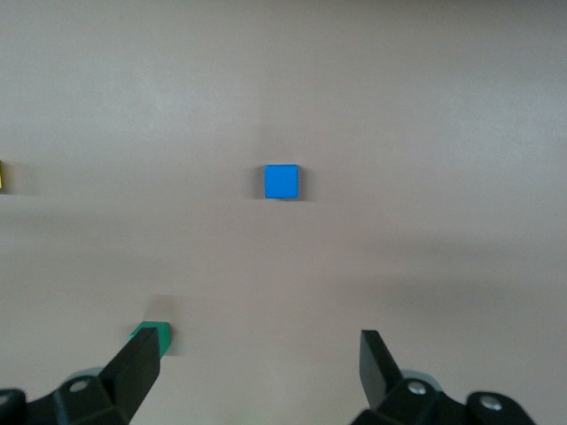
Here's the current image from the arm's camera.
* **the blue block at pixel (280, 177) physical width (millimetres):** 49
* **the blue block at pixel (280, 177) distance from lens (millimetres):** 516
